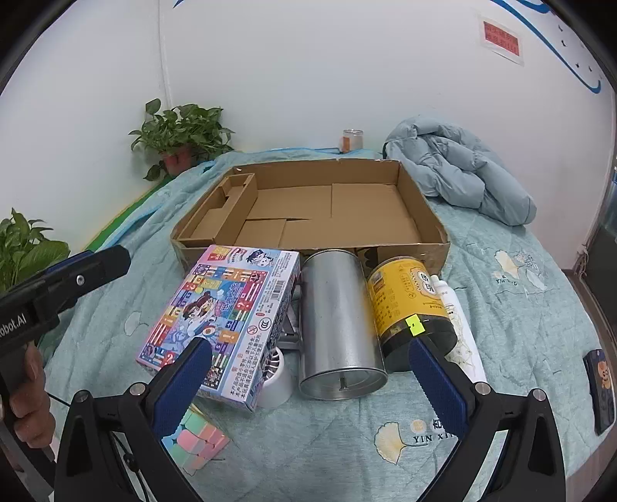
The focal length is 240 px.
ok so the colourful game box seen at (228, 309) and the light blue jacket seen at (462, 173), which one is further away from the camera in this shot
Answer in a sentence. The light blue jacket sits farther back.
In this picture, how far from the camera is the yellow-labelled jar seen at (405, 304) (centimeters)? Answer in a sentence. Its depth is about 22 centimetres.
Depth of the silver tin seen at (335, 321) from the viewer (centimeters)? Answer in a sentence. Its depth is about 22 centimetres.
What's the range from the camera to the empty cardboard tray seen at (424, 208) (centimeters)? Tell me briefly. 37 centimetres or so.
What's the camera's distance to the white tube seen at (458, 321) (centimeters)? Tell me briefly. Maybe 24 centimetres.
I'm trying to tell which is farther from the camera, the point at (394, 94) or the point at (385, 235). Answer in a sentence. The point at (394, 94) is the farther one.
What distance is the point at (435, 244) from the camera at (centimeters)? Tell me briefly. Approximately 29 centimetres.
Need depth of the point at (293, 466) from the camera. I need it in centimeters. Answer in a sentence. I'd say 17 centimetres.
